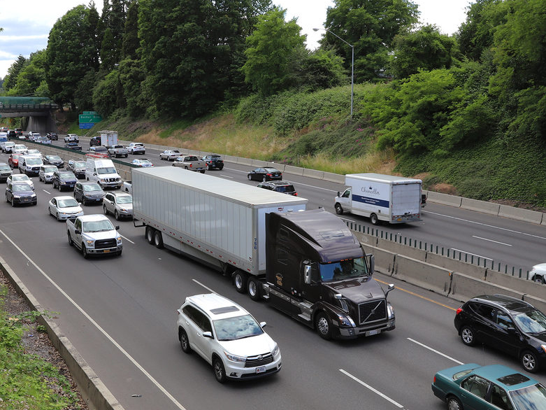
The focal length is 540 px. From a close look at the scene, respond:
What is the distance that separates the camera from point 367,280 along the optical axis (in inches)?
642

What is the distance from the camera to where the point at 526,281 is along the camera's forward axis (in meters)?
18.5

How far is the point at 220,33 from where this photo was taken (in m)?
78.6

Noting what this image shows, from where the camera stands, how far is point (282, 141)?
202ft

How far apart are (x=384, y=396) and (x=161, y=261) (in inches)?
529

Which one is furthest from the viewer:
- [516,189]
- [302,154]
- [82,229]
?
[302,154]

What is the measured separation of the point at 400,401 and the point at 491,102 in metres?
37.7

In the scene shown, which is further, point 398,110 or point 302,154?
point 302,154

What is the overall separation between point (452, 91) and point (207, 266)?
30.7 meters

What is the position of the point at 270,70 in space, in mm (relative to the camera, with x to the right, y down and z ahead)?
(-289, -17398, 69963)

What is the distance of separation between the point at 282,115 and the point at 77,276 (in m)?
46.4

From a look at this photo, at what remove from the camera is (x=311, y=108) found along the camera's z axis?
62.1 metres

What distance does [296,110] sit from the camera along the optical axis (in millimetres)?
63454

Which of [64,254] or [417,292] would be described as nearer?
[417,292]

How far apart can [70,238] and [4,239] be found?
3.78 m

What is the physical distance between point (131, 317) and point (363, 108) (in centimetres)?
4071

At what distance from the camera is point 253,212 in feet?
59.6

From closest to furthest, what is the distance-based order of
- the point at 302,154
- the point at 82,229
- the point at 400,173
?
the point at 82,229
the point at 400,173
the point at 302,154

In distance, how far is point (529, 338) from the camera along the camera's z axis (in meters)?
13.9

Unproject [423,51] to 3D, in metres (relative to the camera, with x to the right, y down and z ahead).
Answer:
(13.48, -13.80, 48.96)

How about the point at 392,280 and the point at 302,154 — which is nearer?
the point at 392,280

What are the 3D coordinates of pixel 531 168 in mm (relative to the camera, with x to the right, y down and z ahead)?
(17326, -2477, 36942)

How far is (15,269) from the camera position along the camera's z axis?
71.4 ft
